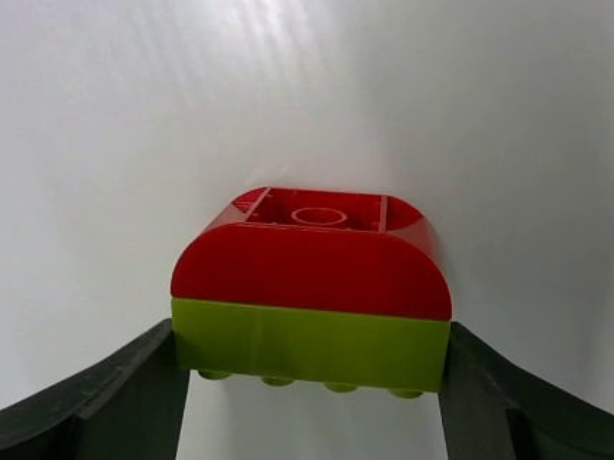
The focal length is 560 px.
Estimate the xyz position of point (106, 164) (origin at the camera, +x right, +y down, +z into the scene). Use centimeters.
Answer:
(-5.5, -1.8, 15.9)

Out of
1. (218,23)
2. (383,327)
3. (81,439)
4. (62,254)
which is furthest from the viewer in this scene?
(62,254)

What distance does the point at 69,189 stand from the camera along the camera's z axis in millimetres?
163

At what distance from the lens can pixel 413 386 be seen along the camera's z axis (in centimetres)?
12.7

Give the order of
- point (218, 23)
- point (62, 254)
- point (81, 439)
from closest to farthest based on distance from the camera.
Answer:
1. point (81, 439)
2. point (218, 23)
3. point (62, 254)

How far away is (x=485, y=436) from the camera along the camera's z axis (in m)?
0.096

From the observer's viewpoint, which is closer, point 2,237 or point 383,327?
point 383,327

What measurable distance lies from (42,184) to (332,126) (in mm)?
83

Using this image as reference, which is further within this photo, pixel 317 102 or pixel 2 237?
pixel 2 237

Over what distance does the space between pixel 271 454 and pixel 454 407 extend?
8.4cm

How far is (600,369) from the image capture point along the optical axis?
0.162m

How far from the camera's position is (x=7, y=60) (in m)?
0.154

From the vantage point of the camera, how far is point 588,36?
13.6cm

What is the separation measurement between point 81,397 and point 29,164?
0.296ft

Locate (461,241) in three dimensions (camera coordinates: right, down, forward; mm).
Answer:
(43, 3, 155)

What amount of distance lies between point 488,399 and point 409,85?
0.273 feet

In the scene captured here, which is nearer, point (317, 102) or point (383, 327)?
point (383, 327)

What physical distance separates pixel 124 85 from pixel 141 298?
61mm

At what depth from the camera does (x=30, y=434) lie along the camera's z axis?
0.248ft

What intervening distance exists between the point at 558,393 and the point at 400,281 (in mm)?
40

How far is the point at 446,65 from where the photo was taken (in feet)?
0.466

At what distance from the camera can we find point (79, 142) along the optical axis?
158 millimetres

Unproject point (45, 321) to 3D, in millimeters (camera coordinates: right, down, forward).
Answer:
(-81, 29, 176)
